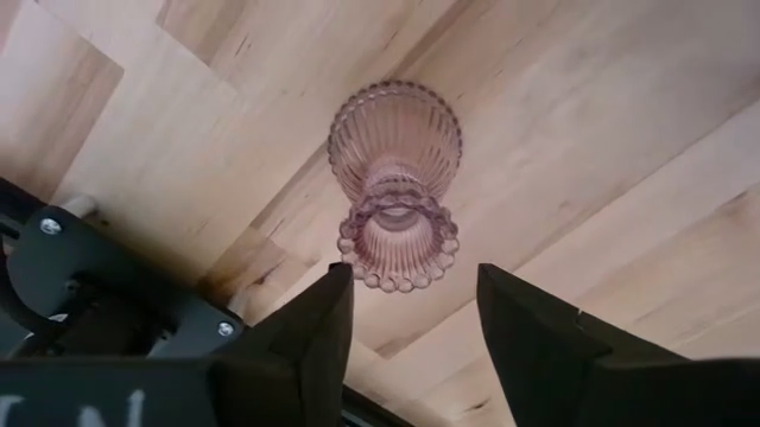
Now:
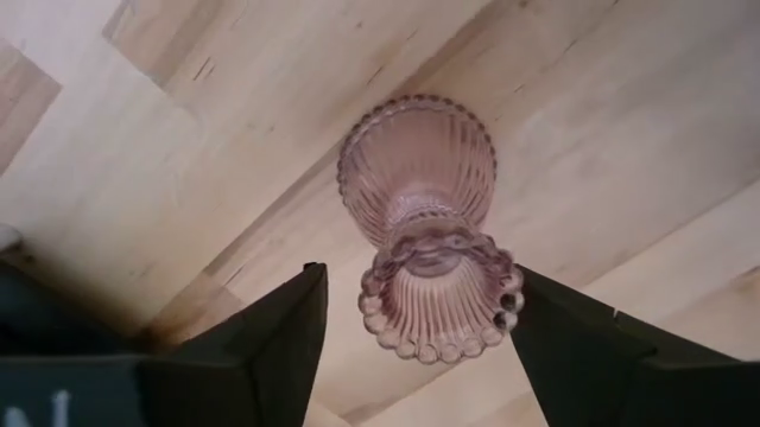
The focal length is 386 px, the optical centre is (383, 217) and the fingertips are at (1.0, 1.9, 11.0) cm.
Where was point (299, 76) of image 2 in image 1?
[324, 45]
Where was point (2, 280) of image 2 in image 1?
[89, 239]
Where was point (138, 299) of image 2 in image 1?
[197, 252]
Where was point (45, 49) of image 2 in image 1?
[109, 37]
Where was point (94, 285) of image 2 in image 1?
[158, 242]
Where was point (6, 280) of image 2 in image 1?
[88, 240]
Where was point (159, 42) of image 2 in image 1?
[203, 24]
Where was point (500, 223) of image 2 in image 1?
[506, 166]
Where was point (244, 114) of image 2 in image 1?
[277, 82]
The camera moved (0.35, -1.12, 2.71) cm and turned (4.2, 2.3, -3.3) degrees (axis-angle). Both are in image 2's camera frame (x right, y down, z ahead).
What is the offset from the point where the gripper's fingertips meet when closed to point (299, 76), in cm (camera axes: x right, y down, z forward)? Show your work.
Match in image 1: (324, 45)
Lens distortion: small
With the camera's turn undone = (324, 45) rotated by (-4.2, -2.3, 3.3) degrees = (319, 73)
Shift in x = 319 - 299 = 20 px
Pixels from centre = 319 - 383 = -64 px
Depth = (focal length × move right - pixels from centre × move ahead) / shift = (386 × 0.35 - (-64) × 2.71) / 20 = (135.1 - (-173.44)) / 20 = 308.54 / 20 = 15.4 cm
Right of the camera = (x - centre x) × depth / focal length = (299 - 383) × 15.4 / 386 = -3.4 cm
Down from the camera = (y - centre y) × depth / focal length = (76 - 217) × 15.4 / 386 = -5.6 cm
From the fingertips = (right, down, depth) - fingertips = (-3.4, -5.6, 15.4) - (1.0, 1.9, 11.0) = (-4.4, -7.5, 4.4) cm
Is that point where the fingertips would close? no
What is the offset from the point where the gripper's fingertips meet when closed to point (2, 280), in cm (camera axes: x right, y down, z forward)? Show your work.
Match in image 1: (89, 239)
Lens distortion: small
With the camera's turn undone = (89, 239) rotated by (-4.2, -2.3, 3.3) degrees = (60, 251)
Shift in x = 60 - 2 = 58 px
Pixels from centre = 60 - 383 = -323 px
Depth = (focal length × move right - pixels from centre × move ahead) / shift = (386 × 0.35 - (-323) × 2.71) / 58 = (135.1 - (-875.33)) / 58 = 1010.43 / 58 = 17.4 cm
Right of the camera ≈ -17.4 cm
Down from the camera ≈ 2.9 cm
From the fingertips = (right, down, depth) - fingertips = (-17.4, 2.9, 17.4) - (1.0, 1.9, 11.0) = (-18.4, 1.0, 6.4) cm
Is that point where the fingertips would close? no
